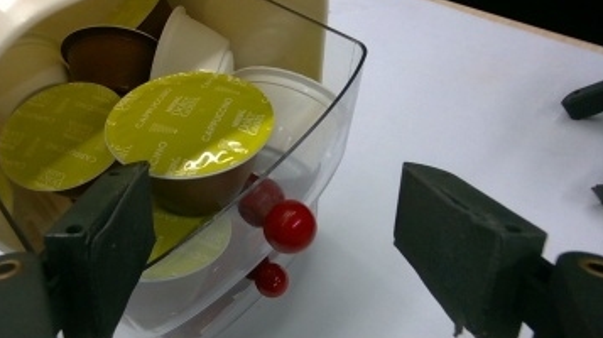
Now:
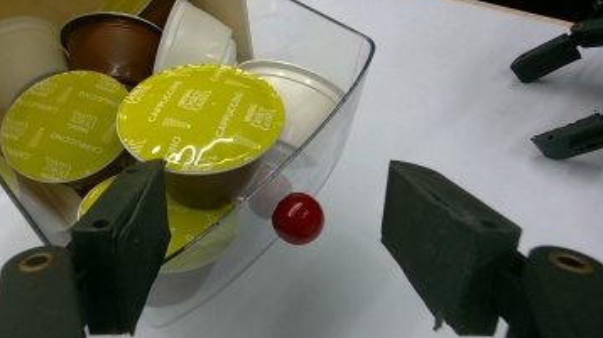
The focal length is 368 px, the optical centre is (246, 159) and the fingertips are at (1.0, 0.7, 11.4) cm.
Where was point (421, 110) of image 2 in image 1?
[464, 145]
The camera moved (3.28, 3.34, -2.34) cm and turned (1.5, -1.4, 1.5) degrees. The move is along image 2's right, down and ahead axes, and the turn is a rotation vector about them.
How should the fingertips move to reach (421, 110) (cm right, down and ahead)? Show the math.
In image 1: (464, 145)
Lens distortion: small
With the camera's turn undone = (464, 145) rotated by (-1.5, 1.4, -1.5) degrees = (476, 149)
Shift in x = 476 - 421 = 55 px
Pixels from centre = 476 - 246 = 230 px
Depth = (focal length × move right - pixels from centre × move ahead) / shift = (368 × 3.28 - 230 × (-2.34)) / 55 = (1207.04 - (-538.2)) / 55 = 1745.24 / 55 = 31.7 cm
Right of the camera = (x - centre x) × depth / focal length = (421 - 246) × 31.7 / 368 = 15.1 cm
Down from the camera = (y - centre y) × depth / focal length = (110 - 159) × 31.7 / 368 = -4.2 cm
From the fingertips = (right, down, depth) - fingertips = (15.1, -4.2, 31.7) - (1.0, 0.7, 11.4) = (14.1, -4.9, 20.3) cm
Between the fingers? no
